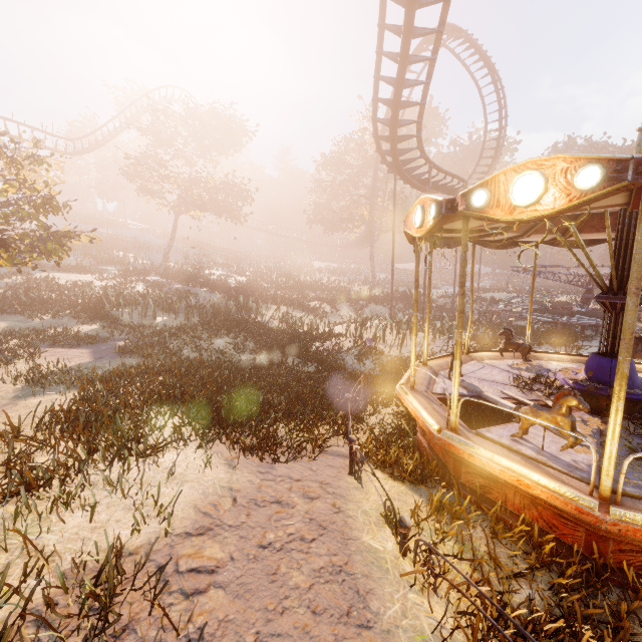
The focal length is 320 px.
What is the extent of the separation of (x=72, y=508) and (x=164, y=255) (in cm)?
3066

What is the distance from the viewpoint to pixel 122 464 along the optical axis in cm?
449

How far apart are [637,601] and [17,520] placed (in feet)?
21.6

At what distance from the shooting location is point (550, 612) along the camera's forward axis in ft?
11.5

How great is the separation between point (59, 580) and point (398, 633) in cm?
305

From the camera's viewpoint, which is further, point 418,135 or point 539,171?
point 418,135

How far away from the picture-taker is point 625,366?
3359 mm

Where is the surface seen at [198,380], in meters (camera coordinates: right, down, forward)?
(-2.96, 1.44, 7.72)

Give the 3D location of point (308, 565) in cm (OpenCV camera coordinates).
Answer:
(-13, 261, 343)

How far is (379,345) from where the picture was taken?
15273 mm

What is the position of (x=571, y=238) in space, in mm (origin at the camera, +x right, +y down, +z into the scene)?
(6432, -2127, 8250)

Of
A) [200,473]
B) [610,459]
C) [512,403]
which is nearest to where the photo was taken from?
[610,459]

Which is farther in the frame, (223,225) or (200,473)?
(223,225)

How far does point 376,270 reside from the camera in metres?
70.3

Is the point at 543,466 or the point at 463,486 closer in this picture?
the point at 543,466

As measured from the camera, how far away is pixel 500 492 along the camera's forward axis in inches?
187

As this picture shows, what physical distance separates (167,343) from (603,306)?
1192 centimetres

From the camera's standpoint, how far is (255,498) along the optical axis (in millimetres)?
4562

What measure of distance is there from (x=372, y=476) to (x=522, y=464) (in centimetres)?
259

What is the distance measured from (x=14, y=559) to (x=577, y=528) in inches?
241

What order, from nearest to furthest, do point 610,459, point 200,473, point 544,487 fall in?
point 610,459 < point 544,487 < point 200,473

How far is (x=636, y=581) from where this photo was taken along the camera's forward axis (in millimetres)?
3590

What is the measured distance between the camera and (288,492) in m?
4.86
